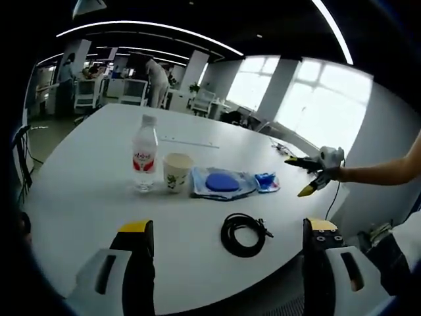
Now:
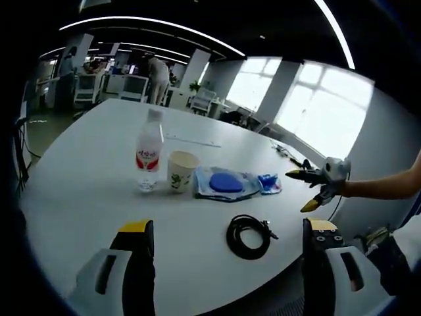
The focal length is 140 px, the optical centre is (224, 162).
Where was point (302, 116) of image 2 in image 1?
[302, 114]
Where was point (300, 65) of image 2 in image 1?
[299, 62]
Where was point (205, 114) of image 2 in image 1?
[205, 115]
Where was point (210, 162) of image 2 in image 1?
[207, 163]
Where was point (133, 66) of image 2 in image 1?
[132, 69]
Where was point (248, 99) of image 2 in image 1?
[247, 99]
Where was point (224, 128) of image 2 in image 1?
[223, 128]
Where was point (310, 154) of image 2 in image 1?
[311, 151]
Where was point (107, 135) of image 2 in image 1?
[107, 140]
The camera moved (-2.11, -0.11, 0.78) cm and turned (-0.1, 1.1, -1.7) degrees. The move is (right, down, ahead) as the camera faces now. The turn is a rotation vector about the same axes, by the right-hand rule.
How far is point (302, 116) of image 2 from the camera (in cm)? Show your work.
Same point in image 1: (302, 114)
Lens distortion: too large to triangulate
Depth ≈ 230.4 cm
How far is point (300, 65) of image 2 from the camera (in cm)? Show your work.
Same point in image 1: (299, 62)
Lens distortion: too large to triangulate
Depth ≈ 216.2 cm
